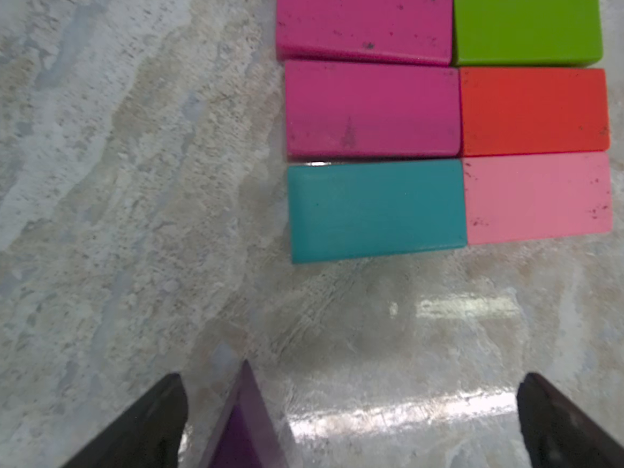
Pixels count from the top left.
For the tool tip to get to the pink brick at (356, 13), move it zero centimetres to the right, eight centimetres up and seven centimetres forward.
